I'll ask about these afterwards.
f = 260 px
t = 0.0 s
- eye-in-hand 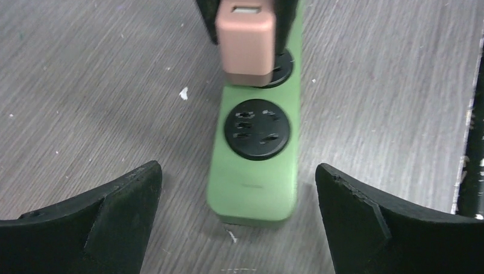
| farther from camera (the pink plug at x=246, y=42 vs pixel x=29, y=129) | pixel x=29, y=129 |
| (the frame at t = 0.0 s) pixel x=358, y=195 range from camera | 95 millimeters |
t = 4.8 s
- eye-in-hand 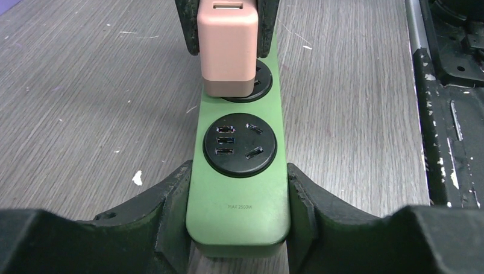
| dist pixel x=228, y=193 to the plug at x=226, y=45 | 65 millimeters |
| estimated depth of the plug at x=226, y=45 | 112 millimeters |
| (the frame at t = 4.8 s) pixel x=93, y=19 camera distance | 258 millimeters |
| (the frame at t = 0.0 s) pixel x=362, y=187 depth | 102 millimeters |
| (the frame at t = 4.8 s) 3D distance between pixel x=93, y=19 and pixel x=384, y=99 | 282 millimeters |
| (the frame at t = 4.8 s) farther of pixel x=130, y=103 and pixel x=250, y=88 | pixel x=130, y=103 |
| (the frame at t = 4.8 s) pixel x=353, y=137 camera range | 192 millimeters |
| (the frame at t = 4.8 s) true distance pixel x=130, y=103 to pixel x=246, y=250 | 150 millimeters |
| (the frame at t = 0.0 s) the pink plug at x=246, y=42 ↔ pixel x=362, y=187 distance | 79 millimeters |
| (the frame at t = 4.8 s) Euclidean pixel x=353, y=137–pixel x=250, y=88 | 102 millimeters |
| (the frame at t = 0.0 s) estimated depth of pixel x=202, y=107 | 188 millimeters |
